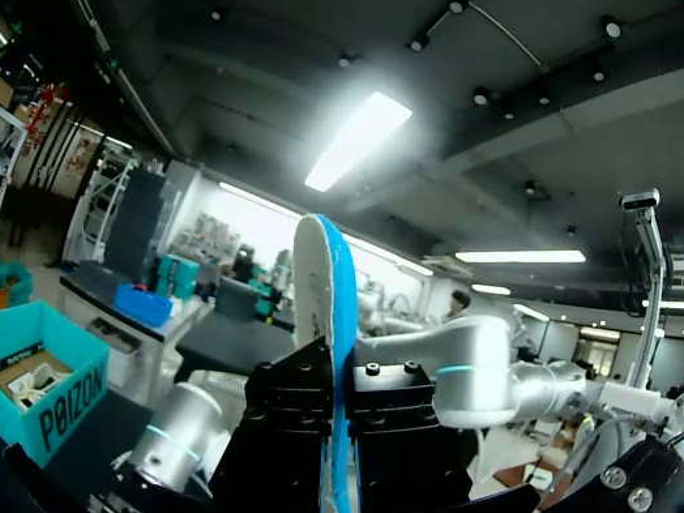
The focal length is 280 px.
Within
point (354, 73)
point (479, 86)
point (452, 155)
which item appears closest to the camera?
point (479, 86)

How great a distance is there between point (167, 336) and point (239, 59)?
2.664 meters

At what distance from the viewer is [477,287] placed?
5.316m

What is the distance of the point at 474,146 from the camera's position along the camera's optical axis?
7.122 feet

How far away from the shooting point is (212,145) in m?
4.576

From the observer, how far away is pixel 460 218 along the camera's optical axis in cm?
407.1

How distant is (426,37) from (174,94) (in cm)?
359.1

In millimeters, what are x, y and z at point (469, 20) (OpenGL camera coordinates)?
(903, 1620, -1228)

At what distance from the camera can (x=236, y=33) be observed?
1.944 metres

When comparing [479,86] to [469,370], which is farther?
[479,86]

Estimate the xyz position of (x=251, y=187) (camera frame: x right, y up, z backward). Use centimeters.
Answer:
(-162.5, 122.7, -465.5)

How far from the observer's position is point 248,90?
9.138ft

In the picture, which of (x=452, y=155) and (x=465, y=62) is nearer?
(x=465, y=62)

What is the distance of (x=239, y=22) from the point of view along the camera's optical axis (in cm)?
180.5

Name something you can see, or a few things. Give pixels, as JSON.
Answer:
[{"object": "insole", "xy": [333, 350]}]

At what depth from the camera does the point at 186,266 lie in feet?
6.222

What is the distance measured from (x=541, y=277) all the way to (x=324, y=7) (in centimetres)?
563.3

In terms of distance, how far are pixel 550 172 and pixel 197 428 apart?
3527mm
